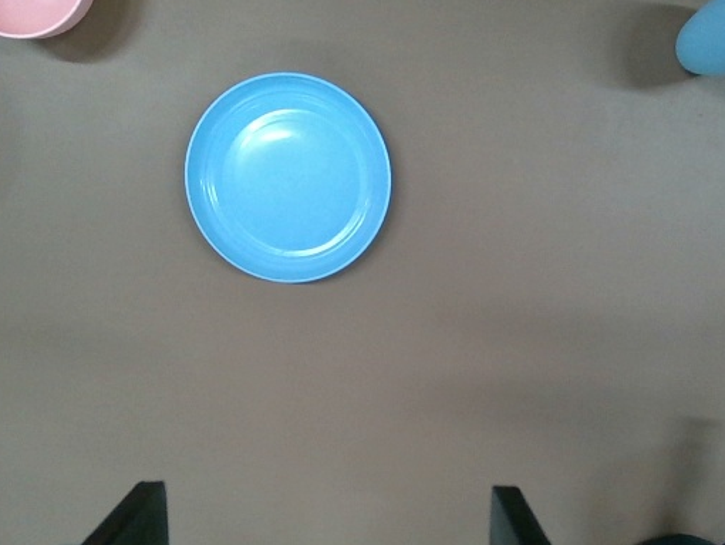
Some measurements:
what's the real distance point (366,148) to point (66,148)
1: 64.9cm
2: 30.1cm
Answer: 2: 30.1cm
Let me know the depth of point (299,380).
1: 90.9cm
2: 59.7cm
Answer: 2: 59.7cm
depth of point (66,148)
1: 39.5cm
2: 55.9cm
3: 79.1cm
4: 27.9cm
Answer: 2: 55.9cm
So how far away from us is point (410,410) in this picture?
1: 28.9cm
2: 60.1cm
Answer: 2: 60.1cm
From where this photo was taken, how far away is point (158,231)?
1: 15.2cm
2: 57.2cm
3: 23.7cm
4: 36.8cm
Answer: 2: 57.2cm
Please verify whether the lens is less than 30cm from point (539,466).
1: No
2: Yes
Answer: 1: No
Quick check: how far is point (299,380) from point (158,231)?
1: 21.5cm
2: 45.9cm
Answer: 1: 21.5cm
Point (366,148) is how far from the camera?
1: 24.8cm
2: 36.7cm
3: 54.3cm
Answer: 3: 54.3cm
